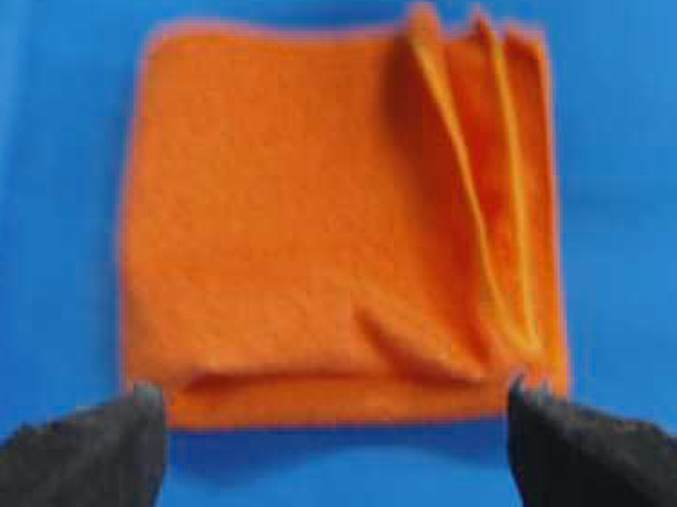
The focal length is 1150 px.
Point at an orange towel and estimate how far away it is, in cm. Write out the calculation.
Pixel: (340, 258)
Edges: (122, 233), (554, 204)
Span in the image = sqrt((554 - 122)^2 + (233 - 204)^2) = 433 px
Physical span ≈ 14.7 cm
Distance = focal length * physical span / span in the image = 1150 * 14.7 / 433 = 39.0 cm
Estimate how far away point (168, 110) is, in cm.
42.5
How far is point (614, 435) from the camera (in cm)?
12.6
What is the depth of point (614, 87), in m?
0.412
